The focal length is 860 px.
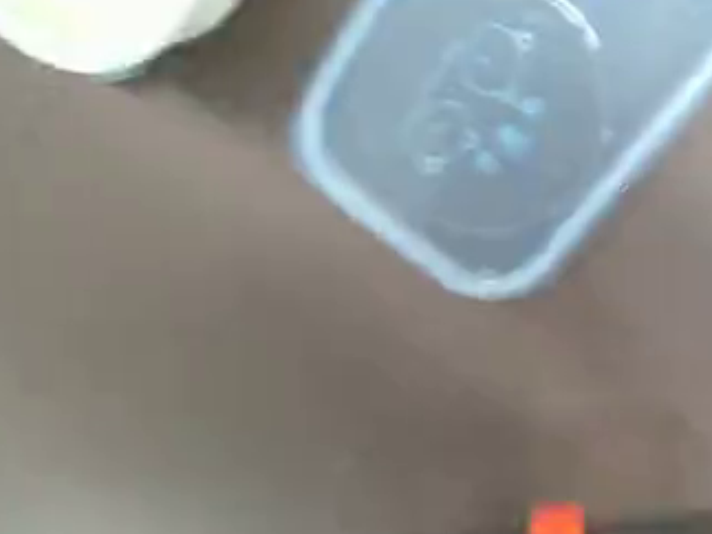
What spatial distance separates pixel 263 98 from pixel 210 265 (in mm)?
73

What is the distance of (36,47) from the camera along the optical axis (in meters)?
0.249

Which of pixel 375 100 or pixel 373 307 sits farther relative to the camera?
pixel 373 307

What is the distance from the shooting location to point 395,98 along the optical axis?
32.4 centimetres

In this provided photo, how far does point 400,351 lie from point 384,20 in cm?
12.9

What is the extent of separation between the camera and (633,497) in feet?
1.142

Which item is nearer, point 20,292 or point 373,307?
point 373,307

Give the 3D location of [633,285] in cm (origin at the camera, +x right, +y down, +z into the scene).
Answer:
(10.7, 0.7, 32.1)

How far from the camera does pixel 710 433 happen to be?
0.330 meters

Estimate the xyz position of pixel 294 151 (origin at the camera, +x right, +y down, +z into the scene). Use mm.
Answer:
(-22, -43, 341)

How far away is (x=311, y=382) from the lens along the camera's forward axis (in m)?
0.371

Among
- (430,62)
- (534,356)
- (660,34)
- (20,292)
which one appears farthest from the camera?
(20,292)

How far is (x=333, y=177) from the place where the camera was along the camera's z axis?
33.8 cm

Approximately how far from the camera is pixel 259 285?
363 mm

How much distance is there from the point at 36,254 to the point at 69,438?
3.48 inches

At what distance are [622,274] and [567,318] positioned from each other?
0.092 feet

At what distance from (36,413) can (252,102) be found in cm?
18.4

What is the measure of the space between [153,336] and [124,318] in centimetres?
1.4

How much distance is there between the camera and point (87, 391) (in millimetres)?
401

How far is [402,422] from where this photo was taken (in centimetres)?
36.6

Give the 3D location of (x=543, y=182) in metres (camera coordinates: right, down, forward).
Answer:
(0.070, -0.032, 0.318)

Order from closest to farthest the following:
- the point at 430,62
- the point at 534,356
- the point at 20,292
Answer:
the point at 430,62, the point at 534,356, the point at 20,292
